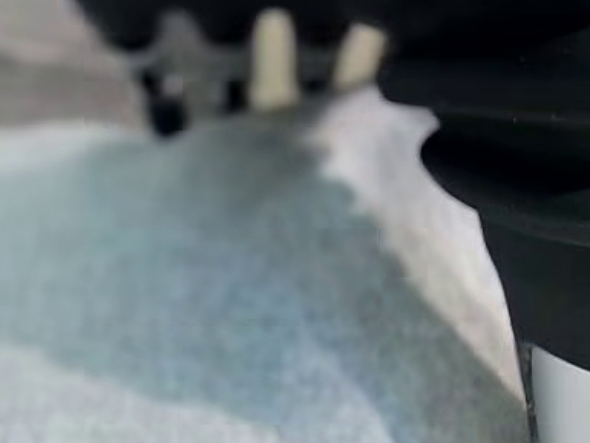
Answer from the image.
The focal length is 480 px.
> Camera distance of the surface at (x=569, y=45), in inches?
2.2 inches.
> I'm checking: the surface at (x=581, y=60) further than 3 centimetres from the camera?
Yep.
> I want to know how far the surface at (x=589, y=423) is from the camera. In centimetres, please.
7.6 centimetres.
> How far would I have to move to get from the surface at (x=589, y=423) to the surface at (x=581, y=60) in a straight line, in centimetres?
5.6 centimetres.
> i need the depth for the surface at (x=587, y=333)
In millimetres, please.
71 millimetres.
